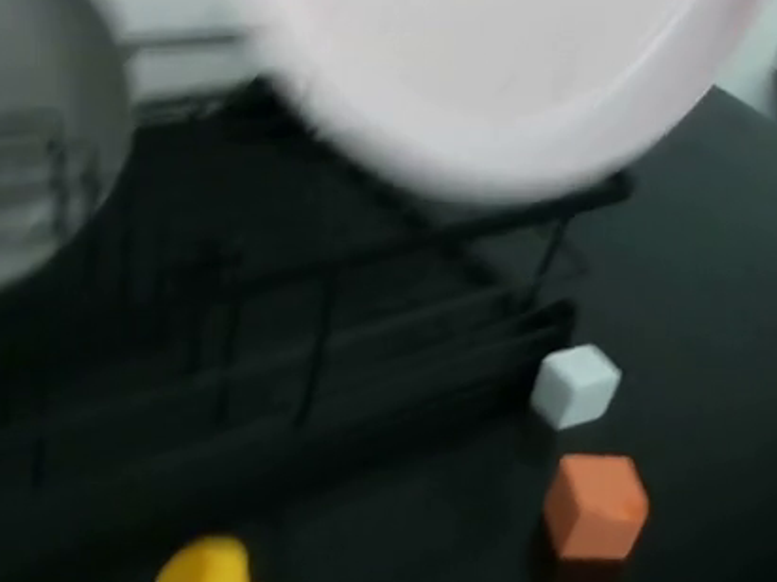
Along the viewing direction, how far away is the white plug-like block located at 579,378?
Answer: Maybe 62.2 centimeters.
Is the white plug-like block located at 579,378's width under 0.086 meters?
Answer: Yes
